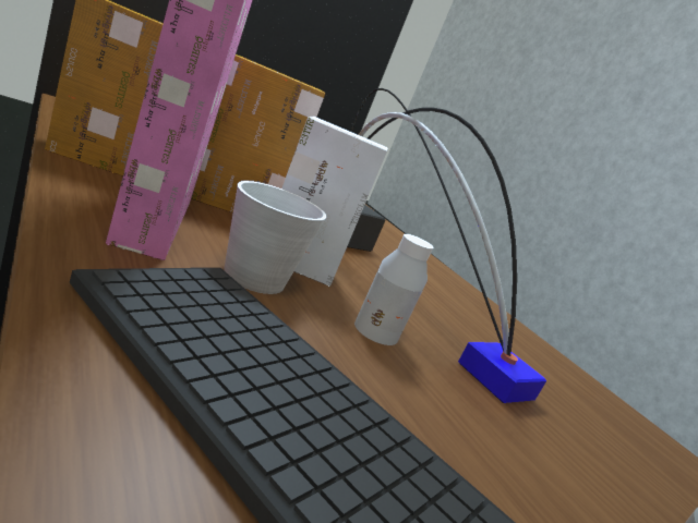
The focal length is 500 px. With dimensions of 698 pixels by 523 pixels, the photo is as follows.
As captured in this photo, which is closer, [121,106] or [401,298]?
[401,298]

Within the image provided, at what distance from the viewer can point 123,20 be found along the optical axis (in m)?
0.568

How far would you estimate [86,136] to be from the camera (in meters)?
0.607

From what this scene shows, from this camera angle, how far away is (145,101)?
15.93 inches

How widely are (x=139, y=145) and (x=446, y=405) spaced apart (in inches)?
13.21

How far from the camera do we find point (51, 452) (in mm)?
231

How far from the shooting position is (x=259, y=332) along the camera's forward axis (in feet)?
1.214

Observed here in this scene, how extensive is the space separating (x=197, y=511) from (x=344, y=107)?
1.019 metres

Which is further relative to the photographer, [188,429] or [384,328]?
[384,328]

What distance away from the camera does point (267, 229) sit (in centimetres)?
44.2

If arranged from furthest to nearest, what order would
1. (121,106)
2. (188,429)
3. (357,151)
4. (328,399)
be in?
(121,106)
(357,151)
(328,399)
(188,429)

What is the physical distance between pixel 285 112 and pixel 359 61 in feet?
1.795

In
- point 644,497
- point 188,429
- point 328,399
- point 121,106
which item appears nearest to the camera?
point 188,429

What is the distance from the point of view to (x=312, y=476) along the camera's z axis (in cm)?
25.7

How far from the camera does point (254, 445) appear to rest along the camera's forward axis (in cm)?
26.5

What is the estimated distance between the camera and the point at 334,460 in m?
0.275

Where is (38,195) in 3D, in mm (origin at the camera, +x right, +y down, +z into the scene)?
(-298, -63, 480)

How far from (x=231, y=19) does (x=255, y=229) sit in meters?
0.170

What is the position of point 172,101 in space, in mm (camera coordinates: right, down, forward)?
(-144, -130, 408)

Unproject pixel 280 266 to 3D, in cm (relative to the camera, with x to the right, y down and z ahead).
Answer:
(-6.3, 0.5, 46.6)

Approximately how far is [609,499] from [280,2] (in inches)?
38.12

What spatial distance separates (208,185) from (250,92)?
5.14 inches

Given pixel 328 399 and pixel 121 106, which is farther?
pixel 121 106
